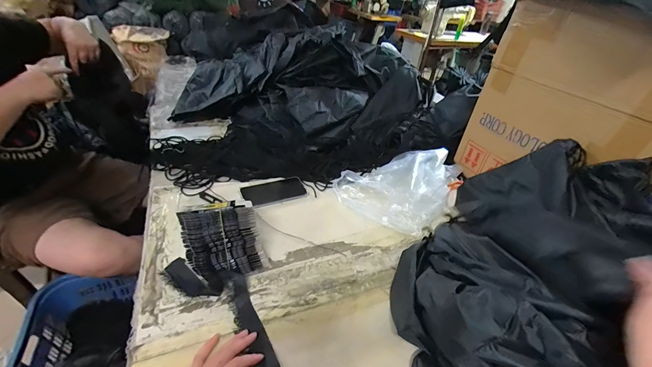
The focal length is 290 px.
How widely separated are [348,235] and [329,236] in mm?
39

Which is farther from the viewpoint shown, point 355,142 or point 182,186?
point 355,142

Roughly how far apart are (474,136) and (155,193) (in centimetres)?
82.7

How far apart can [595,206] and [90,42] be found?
124.3 cm

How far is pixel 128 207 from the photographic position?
1024 mm

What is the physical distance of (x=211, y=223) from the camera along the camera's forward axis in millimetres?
487

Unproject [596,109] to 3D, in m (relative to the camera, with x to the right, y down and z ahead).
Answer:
(0.512, -0.141, 0.552)

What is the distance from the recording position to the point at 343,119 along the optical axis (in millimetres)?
899

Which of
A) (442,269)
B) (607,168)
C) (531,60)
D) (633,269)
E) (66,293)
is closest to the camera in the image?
(633,269)

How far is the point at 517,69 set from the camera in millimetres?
653

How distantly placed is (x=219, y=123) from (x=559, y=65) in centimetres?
93.3

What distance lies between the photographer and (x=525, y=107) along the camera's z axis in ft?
2.191

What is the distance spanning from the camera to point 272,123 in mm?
833

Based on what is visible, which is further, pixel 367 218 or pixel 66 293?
pixel 66 293

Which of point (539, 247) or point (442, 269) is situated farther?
point (442, 269)

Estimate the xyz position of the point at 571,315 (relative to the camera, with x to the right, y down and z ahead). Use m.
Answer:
(0.277, 0.149, 0.329)

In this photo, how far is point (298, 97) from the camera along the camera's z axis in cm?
83.3

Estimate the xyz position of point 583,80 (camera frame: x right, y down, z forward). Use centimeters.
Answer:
(49.5, -19.8, 56.1)

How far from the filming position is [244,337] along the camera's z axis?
0.424m

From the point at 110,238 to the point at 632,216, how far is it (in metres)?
1.050

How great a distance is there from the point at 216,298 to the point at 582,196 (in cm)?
70.2

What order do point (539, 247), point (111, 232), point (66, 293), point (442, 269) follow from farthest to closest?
point (66, 293) → point (111, 232) → point (442, 269) → point (539, 247)

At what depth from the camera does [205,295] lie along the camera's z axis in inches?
18.91
